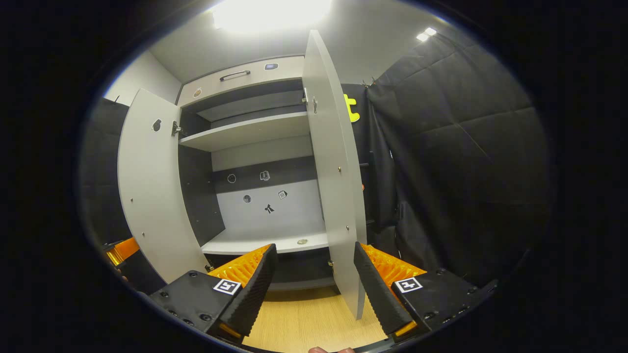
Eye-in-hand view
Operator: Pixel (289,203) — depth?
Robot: 752mm.
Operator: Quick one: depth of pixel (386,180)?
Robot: 1002mm.
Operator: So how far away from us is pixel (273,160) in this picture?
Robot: 727mm.
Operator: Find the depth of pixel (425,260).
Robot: 703mm.
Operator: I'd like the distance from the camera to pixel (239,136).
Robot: 523mm.
